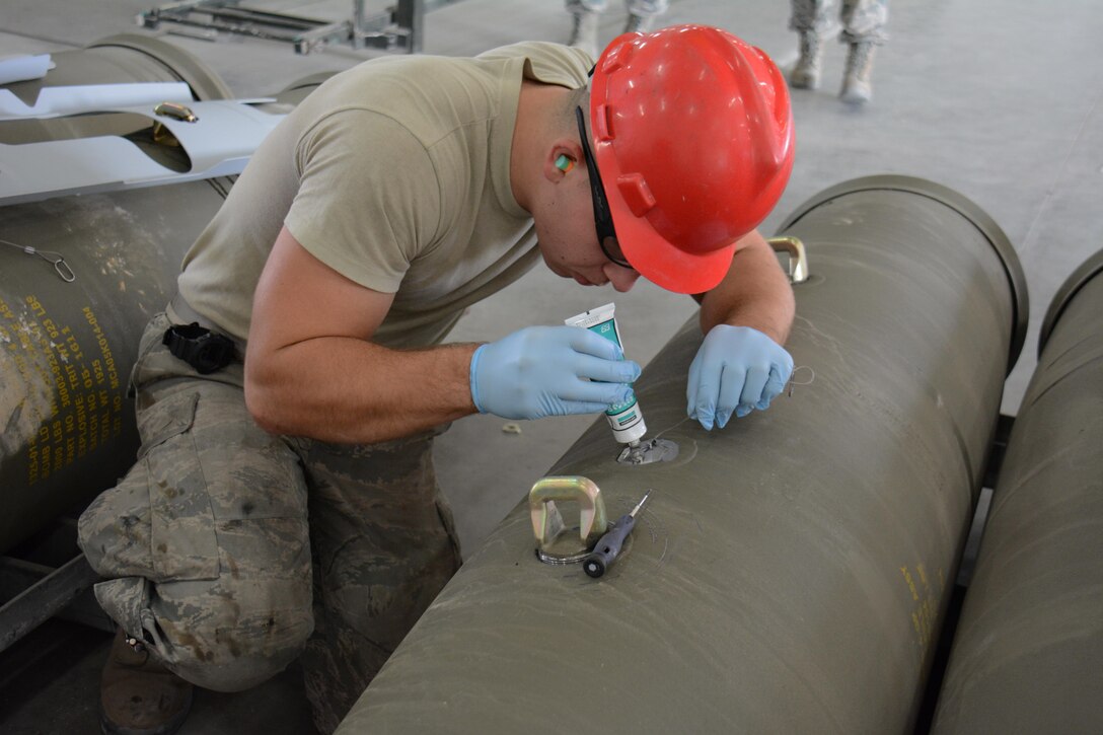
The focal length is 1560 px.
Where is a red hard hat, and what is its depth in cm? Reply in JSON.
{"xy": [689, 149], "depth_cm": 150.1}
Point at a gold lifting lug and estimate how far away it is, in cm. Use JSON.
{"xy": [555, 524], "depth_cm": 138.5}
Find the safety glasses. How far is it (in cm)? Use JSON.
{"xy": [599, 202], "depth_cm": 158.4}
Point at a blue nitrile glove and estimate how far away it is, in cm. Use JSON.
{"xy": [550, 373], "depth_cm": 152.8}
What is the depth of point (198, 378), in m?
1.844
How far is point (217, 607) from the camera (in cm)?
165.8
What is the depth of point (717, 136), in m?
1.497
